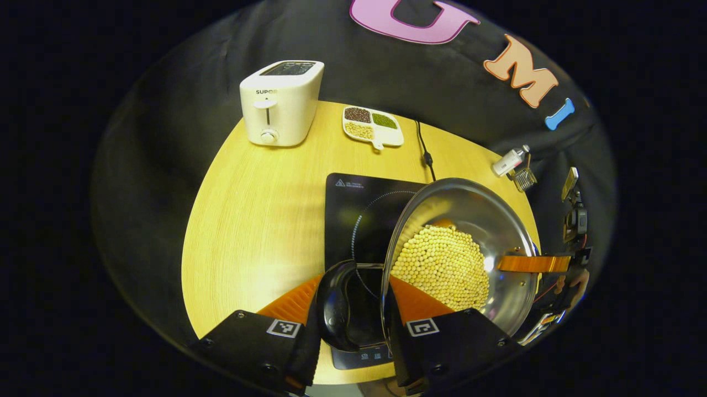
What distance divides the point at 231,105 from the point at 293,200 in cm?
43.8

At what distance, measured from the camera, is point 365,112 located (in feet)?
1.363

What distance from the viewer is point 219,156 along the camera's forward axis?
0.852 ft

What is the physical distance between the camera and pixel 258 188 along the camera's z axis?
0.845 ft

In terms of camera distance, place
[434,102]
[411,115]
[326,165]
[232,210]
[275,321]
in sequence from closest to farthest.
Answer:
[275,321] → [232,210] → [326,165] → [434,102] → [411,115]

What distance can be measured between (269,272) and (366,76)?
0.531 meters

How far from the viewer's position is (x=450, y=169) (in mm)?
418

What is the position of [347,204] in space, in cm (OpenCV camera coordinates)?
(-0.8, 0.5, 23.5)

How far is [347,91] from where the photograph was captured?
40.6cm

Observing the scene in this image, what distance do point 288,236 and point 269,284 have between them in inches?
3.34

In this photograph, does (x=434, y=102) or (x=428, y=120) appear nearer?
(x=434, y=102)

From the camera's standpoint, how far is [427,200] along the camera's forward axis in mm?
172

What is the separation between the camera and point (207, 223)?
0.204 metres

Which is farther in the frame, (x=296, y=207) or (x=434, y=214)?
(x=296, y=207)

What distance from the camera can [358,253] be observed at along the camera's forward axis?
0.204 metres

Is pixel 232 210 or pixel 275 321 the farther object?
pixel 232 210

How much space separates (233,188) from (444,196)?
30.9cm

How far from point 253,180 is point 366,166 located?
214mm

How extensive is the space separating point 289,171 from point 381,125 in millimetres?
272

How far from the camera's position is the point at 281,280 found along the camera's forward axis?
0.204 meters

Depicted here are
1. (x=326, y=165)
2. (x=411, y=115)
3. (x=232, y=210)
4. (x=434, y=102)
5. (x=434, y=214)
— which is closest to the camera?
(x=434, y=214)

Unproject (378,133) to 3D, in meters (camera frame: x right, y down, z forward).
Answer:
(0.057, -0.181, 0.385)

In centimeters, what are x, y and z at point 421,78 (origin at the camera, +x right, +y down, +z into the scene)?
(18.4, -37.8, 33.9)
